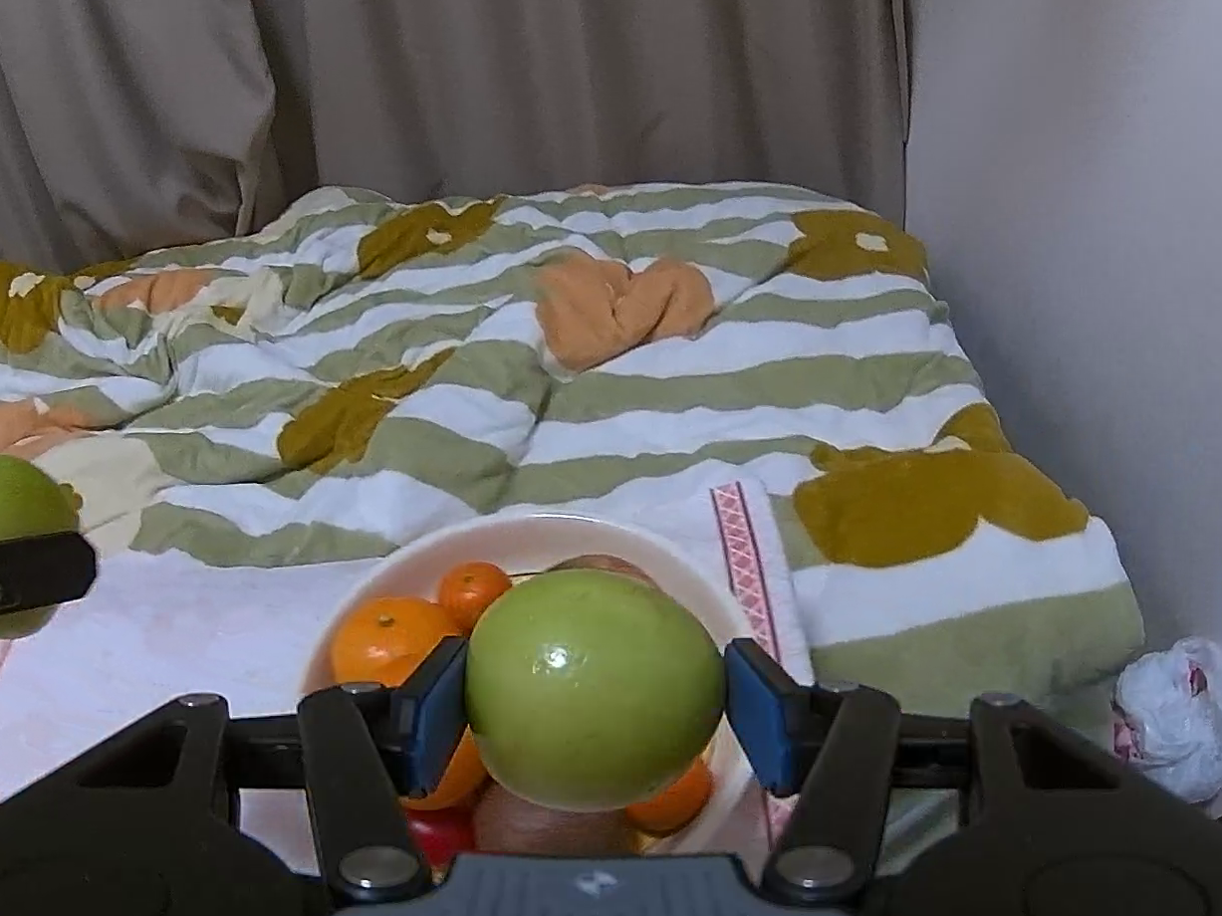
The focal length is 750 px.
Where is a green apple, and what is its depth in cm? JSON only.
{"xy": [592, 679], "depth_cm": 11.9}
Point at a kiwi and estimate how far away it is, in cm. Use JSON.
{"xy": [509, 822], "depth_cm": 24.1}
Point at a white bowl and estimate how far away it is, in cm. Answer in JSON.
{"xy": [525, 544], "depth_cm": 36.3}
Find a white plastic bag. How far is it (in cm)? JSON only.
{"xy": [1183, 697], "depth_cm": 50.8}
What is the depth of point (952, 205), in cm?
102.2
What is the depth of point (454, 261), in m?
1.066
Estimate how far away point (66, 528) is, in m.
0.172
